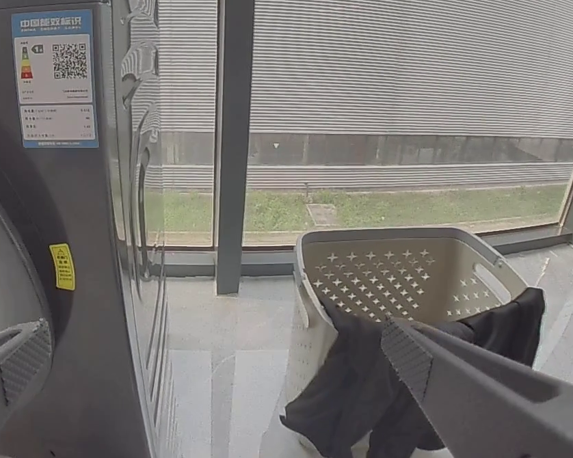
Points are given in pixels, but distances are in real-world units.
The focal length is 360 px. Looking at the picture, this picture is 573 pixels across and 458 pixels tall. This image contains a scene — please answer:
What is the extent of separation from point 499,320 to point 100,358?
538mm

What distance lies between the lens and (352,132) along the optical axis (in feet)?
3.314

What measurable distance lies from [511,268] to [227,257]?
64.5 centimetres

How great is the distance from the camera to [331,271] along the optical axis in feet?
2.345

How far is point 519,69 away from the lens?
103.7cm

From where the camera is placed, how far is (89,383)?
0.389 m

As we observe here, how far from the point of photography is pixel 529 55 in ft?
3.349

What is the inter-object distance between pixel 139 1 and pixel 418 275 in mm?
714

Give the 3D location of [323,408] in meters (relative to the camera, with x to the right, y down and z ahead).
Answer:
(0.059, 0.256, 0.505)

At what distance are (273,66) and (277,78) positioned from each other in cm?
3.3

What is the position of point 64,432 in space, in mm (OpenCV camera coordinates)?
(-306, 324, 444)

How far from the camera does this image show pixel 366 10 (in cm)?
83.6

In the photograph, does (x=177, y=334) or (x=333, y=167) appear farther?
(x=333, y=167)

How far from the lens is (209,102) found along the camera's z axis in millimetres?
853

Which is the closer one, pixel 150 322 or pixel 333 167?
pixel 150 322

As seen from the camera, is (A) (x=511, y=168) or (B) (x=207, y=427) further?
(A) (x=511, y=168)

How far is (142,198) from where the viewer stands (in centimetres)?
40.6

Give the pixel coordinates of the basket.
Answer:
(407, 277)
